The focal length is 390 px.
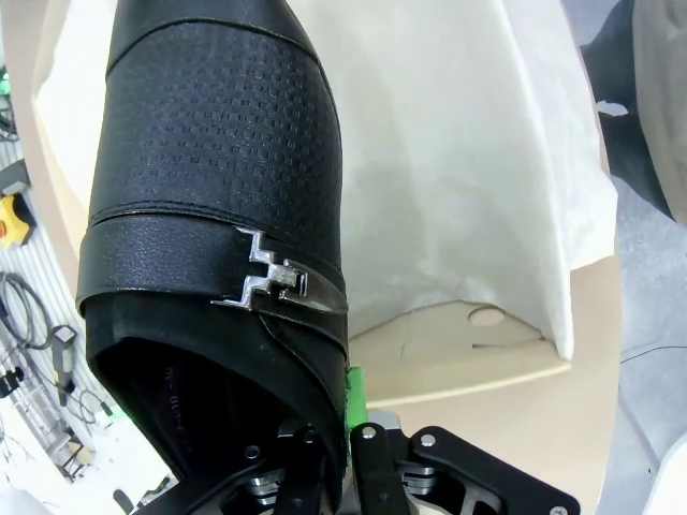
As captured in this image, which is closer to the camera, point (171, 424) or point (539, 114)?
point (171, 424)

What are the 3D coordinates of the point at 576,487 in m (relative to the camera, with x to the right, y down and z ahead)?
(0.293, 0.271, 0.369)

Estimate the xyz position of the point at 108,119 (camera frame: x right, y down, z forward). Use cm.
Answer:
(-7.4, -4.8, 10.2)

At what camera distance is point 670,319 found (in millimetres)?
1095

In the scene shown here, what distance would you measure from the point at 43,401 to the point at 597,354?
3.831 feet

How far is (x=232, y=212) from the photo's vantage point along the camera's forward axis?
9.5 cm

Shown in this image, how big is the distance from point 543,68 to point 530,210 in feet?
0.495

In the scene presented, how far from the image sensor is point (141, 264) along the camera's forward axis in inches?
3.27

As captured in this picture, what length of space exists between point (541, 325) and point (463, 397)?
0.512ft

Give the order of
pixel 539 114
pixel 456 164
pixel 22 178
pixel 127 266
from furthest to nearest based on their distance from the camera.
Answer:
1. pixel 22 178
2. pixel 456 164
3. pixel 539 114
4. pixel 127 266

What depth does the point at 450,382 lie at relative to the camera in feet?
0.720

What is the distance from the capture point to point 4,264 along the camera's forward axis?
64.9cm

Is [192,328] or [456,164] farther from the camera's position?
[456,164]

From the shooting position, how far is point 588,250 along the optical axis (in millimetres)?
280

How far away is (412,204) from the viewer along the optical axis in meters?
0.300

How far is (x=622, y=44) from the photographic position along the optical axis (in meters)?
0.330

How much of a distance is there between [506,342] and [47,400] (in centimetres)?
108.0

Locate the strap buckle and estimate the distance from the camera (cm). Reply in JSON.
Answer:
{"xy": [274, 281], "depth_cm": 9.6}
